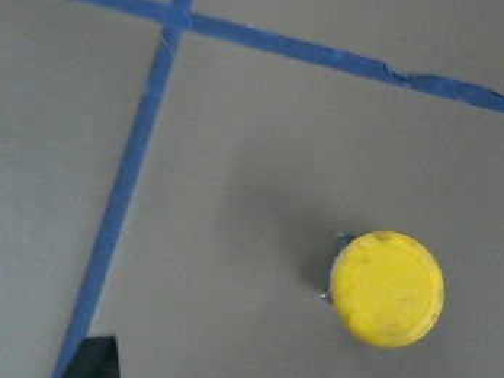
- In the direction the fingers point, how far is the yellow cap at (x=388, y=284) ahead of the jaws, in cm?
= 6.7
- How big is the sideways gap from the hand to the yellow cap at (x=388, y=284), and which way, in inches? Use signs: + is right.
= 1.1
